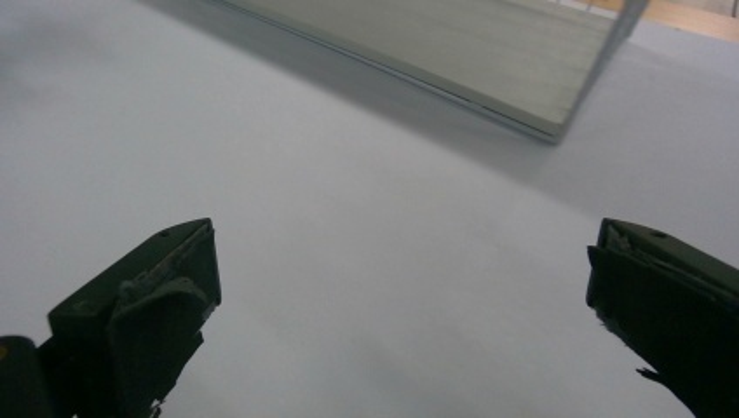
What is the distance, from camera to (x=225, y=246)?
0.204 m

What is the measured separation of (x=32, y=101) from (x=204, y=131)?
0.489ft

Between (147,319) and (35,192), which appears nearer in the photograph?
(147,319)

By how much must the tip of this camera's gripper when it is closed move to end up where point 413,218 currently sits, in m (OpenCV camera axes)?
(0.017, -0.003, 0.099)

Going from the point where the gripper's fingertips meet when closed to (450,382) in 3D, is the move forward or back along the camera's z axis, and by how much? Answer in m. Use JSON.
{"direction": "forward", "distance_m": 0.047}

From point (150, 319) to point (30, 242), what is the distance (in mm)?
209

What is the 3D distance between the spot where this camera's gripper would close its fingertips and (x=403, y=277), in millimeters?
82

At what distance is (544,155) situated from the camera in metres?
0.236

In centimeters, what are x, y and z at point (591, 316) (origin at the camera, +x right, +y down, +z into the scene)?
(10.4, 4.9, 17.5)

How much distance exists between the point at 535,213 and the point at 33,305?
265 millimetres

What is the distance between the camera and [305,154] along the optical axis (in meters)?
0.244

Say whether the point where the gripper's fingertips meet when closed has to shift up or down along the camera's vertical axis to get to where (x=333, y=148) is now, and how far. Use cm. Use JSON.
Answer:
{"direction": "up", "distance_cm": 4.8}

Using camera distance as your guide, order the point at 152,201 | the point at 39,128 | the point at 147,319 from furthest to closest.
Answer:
the point at 39,128, the point at 152,201, the point at 147,319

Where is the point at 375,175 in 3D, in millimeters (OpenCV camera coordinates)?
(5, -21, 231)

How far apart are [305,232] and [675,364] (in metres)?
0.167

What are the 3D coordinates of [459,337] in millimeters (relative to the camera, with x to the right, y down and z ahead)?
(41, 58, 171)

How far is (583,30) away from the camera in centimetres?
29.7

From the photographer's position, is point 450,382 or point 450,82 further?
point 450,82

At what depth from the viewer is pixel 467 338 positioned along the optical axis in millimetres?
170

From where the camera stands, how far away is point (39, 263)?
0.201 metres

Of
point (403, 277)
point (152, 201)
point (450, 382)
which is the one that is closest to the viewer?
point (450, 382)

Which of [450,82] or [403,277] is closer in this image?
[403,277]

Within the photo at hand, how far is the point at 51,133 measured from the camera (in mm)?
265

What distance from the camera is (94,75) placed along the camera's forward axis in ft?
0.999

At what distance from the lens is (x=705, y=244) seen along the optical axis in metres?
0.196

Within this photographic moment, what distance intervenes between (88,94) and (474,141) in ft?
0.959

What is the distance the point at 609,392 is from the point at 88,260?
0.849 ft
